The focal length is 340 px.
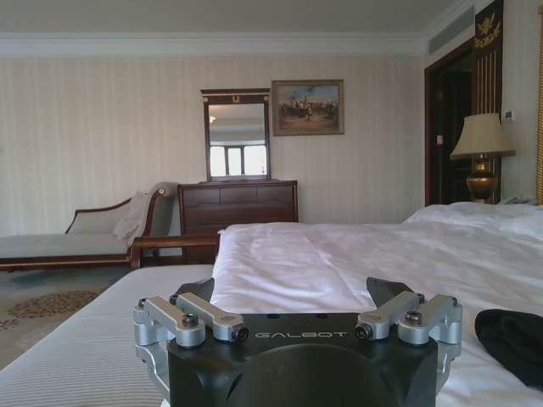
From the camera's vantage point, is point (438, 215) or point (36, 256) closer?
point (438, 215)

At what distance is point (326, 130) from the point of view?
3.76 m

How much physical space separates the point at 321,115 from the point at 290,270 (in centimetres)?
315.7

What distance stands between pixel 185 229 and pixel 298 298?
107.72 inches

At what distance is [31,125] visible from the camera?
11.627 ft

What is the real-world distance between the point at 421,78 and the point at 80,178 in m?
3.97

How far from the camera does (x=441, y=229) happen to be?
1380 millimetres

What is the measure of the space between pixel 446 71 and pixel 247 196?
2562 millimetres

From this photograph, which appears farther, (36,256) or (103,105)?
(103,105)

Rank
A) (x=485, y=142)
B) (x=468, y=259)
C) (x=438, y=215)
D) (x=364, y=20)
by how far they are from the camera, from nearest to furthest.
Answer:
1. (x=468, y=259)
2. (x=438, y=215)
3. (x=485, y=142)
4. (x=364, y=20)

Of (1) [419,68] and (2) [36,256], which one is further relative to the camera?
(1) [419,68]

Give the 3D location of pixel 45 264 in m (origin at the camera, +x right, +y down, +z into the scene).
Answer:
(-2.052, 0.509, 2.987)

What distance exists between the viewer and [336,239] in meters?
1.26

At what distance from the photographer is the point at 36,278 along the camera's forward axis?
322.4 centimetres

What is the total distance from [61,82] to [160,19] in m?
1.31

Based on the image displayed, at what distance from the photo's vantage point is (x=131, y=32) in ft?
11.29

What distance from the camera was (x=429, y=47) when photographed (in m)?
3.65

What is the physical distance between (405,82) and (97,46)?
3383 millimetres

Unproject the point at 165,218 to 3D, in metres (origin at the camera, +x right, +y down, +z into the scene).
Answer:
(-1.065, 0.098, 3.288)

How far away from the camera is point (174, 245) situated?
177.7cm

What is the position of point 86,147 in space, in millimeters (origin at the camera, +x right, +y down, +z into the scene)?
(-2017, -665, 3599)

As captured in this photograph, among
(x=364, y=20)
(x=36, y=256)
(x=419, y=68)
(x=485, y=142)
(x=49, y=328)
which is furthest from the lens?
(x=419, y=68)

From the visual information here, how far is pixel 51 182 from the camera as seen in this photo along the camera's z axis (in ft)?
11.79
